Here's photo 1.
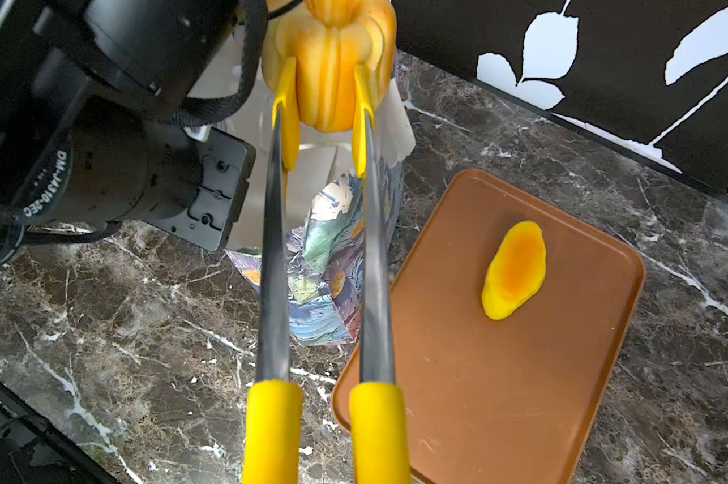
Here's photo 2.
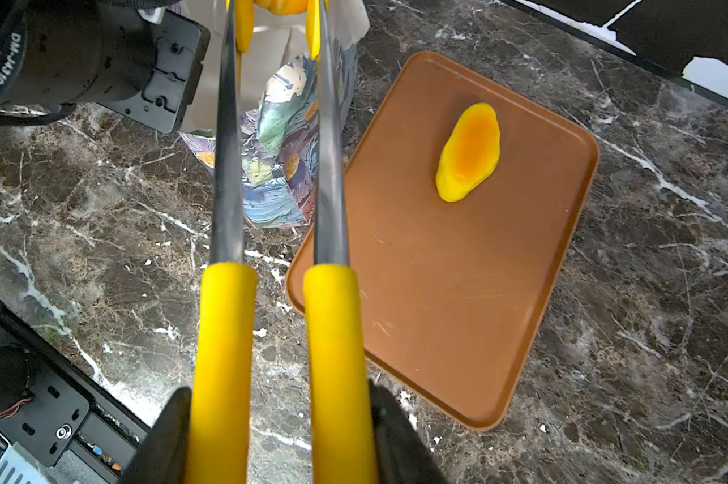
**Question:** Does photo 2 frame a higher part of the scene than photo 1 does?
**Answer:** no

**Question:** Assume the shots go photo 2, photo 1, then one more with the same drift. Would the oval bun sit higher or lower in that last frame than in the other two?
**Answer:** lower

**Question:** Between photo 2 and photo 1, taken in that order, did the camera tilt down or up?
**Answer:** up

